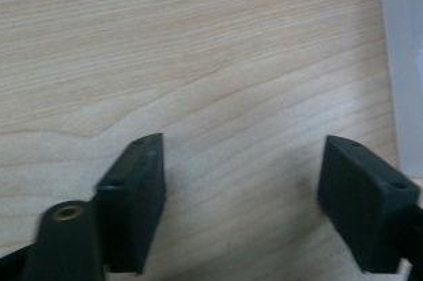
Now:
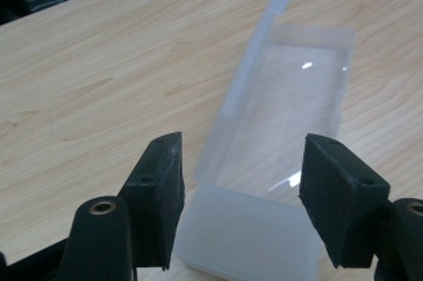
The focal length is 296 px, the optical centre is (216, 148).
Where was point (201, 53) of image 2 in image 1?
out of view
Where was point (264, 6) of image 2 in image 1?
out of view
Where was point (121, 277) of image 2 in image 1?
on the gripper
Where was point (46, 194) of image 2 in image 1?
out of view
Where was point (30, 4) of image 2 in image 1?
out of view
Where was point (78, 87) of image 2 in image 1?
out of view
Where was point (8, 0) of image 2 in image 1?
out of view
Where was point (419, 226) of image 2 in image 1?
on the gripper
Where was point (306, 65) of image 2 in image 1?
out of view
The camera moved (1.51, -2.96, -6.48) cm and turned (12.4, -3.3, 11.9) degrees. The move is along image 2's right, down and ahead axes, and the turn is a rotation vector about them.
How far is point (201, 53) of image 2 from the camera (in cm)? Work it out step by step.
Same point in image 1: out of view, so can't triangulate
Depth by eye ≈ 28.3 cm
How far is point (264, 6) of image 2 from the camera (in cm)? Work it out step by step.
Same point in image 1: out of view, so can't triangulate
Depth by eye ≈ 31.8 cm
